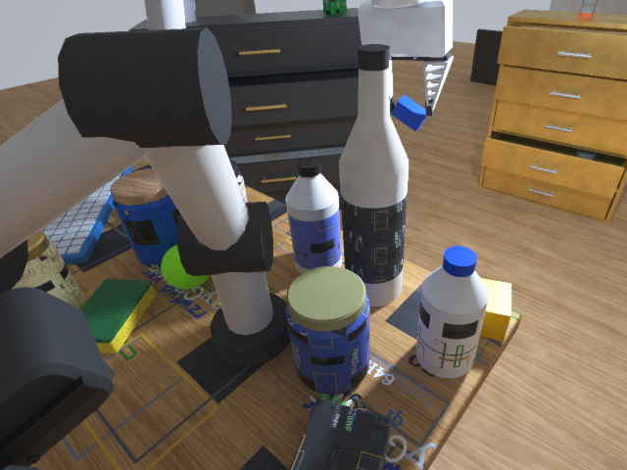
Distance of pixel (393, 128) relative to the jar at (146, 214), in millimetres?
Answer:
Around 348 mm.
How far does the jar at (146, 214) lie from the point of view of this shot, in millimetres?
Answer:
Around 561 mm.
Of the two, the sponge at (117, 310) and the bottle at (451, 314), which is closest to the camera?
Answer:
The bottle.
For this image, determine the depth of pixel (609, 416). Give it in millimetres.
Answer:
Around 955 mm.
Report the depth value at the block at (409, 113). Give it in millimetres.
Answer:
Around 541 mm.
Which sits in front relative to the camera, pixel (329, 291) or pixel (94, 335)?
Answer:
Pixel (329, 291).
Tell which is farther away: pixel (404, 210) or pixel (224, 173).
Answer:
Pixel (404, 210).
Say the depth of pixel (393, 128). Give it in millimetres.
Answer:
Around 405 mm.
